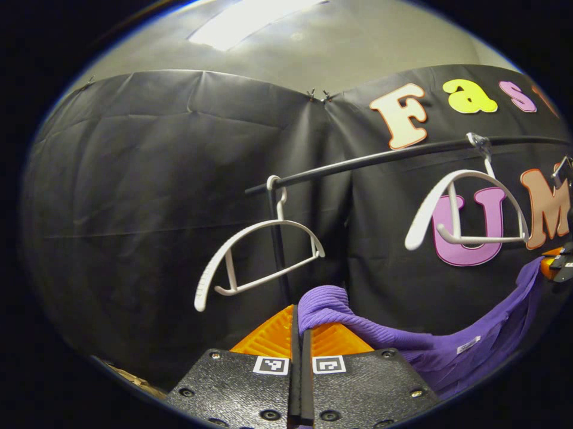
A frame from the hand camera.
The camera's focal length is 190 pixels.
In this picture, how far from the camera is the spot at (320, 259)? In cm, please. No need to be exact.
Approximately 60 centimeters.
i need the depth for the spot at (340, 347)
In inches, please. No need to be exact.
It's about 3 inches away.
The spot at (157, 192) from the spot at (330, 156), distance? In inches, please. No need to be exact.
My estimate is 28 inches.
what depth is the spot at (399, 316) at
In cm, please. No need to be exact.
52 centimeters, roughly.
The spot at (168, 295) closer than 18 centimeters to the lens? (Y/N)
N.
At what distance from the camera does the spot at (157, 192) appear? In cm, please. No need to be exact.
About 38 centimeters.
